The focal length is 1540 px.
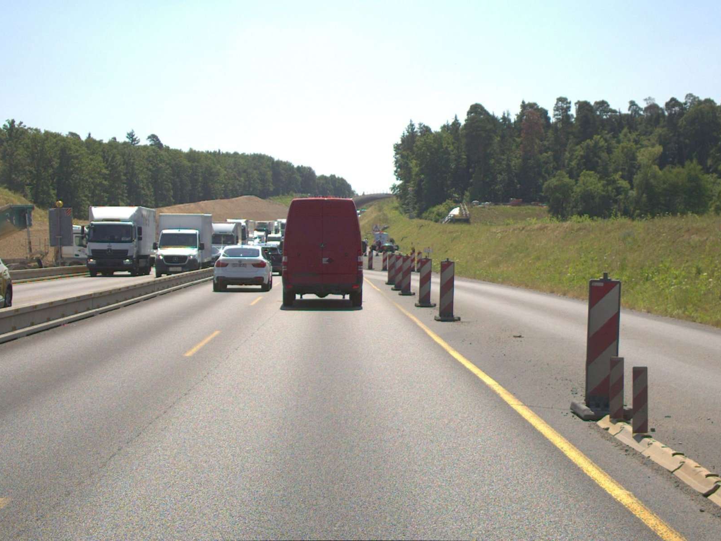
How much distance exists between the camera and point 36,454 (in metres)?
11.2

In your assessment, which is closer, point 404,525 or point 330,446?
point 404,525

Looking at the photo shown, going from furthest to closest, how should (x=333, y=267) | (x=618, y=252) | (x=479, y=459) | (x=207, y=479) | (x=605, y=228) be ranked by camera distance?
(x=605, y=228) → (x=618, y=252) → (x=333, y=267) → (x=479, y=459) → (x=207, y=479)

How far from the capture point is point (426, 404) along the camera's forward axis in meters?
14.9

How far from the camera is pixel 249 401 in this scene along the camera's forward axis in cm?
1502

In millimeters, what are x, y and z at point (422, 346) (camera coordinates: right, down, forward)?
(933, 1141, 23350)

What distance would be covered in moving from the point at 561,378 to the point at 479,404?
3208 mm

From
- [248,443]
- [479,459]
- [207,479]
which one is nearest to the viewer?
[207,479]

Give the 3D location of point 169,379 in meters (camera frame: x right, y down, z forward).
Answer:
(-2.16, 1.23, 17.39)

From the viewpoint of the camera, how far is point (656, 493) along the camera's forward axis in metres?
9.66

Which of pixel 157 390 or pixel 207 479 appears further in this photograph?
pixel 157 390

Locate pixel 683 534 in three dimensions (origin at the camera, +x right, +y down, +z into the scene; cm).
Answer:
(173, 140, 829)

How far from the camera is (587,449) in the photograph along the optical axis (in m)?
11.7

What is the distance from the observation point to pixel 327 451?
37.8ft

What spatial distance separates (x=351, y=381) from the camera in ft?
56.9

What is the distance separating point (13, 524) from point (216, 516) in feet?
3.66

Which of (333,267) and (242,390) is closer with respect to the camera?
(242,390)

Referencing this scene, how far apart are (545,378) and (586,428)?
4.74 m

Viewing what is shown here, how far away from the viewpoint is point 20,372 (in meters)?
18.3

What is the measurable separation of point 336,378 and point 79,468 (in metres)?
7.12

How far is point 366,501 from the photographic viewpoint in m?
9.33

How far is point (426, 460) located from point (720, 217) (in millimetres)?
49418

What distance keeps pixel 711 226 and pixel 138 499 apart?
49.6m
